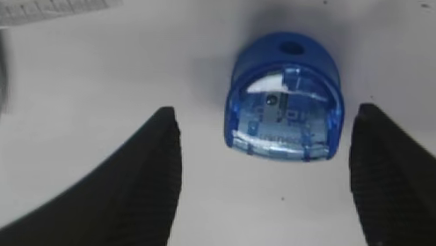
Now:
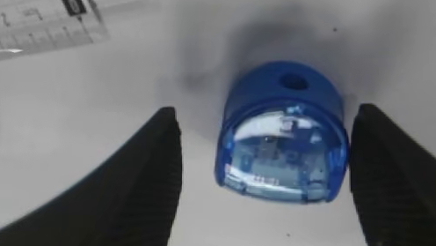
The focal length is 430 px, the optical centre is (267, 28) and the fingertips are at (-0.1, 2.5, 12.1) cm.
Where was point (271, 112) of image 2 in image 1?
[273, 74]
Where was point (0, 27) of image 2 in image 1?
out of view
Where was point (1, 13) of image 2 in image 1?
out of view
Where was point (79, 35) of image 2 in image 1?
[96, 1]
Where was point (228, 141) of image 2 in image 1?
[234, 104]
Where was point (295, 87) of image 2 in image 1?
[294, 52]
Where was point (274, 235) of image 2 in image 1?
[276, 196]
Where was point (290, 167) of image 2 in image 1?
[292, 129]
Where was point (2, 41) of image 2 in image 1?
[25, 6]
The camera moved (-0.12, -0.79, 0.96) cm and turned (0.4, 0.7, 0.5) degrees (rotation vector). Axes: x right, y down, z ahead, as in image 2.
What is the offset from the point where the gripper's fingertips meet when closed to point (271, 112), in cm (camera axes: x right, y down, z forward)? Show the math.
Match in image 1: (273, 74)
Lens distortion: small
Corrected for the turn = (273, 74) rotated by (-0.4, -0.7, -0.5) degrees = (268, 77)
Disparity in y = 77 − 112 = -35 px
Pixels from centre = 77 − 28 = 49 px
Depth = (focal length × move down − pixels from centre × move ahead) / disparity = (430 × (-0.79) − 49 × 0.96) / (-35) = (-339.7 − 47.04) / (-35) = -386.74 / (-35) = 11.0 cm
Right of the camera = (x − centre x) × depth / focal length = (271 − 267) × 11.0 / 430 = 0.1 cm
Down from the camera = (y − centre y) × depth / focal length = (112 − 28) × 11.0 / 430 = 2.1 cm
From the fingertips = (right, down, depth) − fingertips = (0.1, 2.1, 11.0) − (-0.1, 2.5, 12.1) = (0.2, -0.4, -1.1) cm
Would closing now pinch that exact spot? yes
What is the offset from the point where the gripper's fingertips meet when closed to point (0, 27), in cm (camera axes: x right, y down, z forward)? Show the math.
Match in image 1: out of view, so can't triangulate
Depth ≈ 11.0 cm
Right of the camera = (x − centre x) × depth / focal length = (0 − 267) × 11.0 / 430 = -6.8 cm
Down from the camera = (y − centre y) × depth / focal length = (27 − 28) × 11.0 / 430 = 0.0 cm
From the fingertips = (right, down, depth) − fingertips = (-6.8, 0.0, 11.0) − (-0.1, 2.5, 12.1) = (-6.7, -2.5, -1.1) cm
Would closing now pinch that exact spot? no
